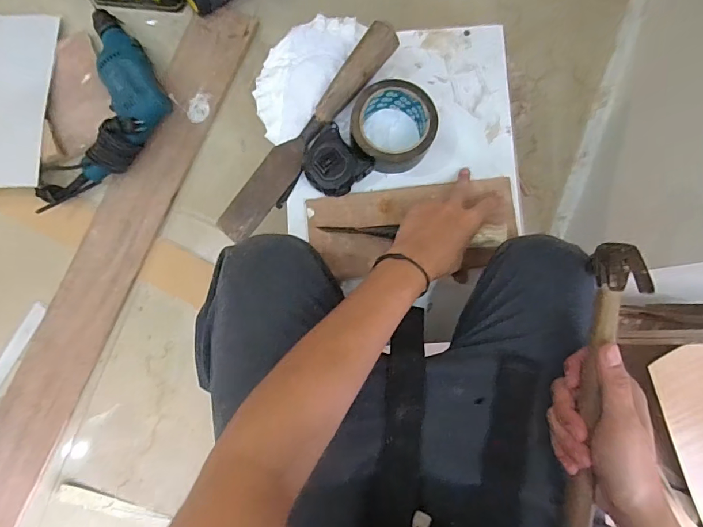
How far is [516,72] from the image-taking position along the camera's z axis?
0.75 metres

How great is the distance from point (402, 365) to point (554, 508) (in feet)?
0.56

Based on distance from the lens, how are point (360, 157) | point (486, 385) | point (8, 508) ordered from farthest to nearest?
point (8, 508), point (360, 157), point (486, 385)

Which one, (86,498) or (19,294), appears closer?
(86,498)

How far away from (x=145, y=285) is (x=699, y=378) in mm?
821

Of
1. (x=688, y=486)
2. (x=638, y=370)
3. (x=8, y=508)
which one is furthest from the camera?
(x=8, y=508)

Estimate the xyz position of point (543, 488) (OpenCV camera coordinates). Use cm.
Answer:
(16.2, 19.1, 36.9)

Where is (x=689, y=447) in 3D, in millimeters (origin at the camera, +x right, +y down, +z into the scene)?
(462, 251, 596)

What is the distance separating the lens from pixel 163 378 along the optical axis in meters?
0.70

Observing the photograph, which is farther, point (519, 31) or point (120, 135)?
point (519, 31)

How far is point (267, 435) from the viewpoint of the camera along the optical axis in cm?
26.5

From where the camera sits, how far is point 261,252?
0.40 metres

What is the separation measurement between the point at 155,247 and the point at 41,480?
41.9 cm

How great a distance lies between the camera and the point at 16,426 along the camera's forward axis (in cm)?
71.3

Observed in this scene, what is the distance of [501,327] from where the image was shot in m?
0.38

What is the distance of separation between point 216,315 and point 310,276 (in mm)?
98

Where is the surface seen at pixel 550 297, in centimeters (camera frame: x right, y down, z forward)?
(17.3, 3.0, 38.0)

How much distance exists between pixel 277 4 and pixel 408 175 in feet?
1.48

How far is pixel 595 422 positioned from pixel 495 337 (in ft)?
0.31

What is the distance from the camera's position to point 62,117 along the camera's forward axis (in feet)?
2.44

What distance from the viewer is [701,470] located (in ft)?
2.04

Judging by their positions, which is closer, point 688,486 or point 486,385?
point 486,385

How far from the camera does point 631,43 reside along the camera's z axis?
0.72 meters
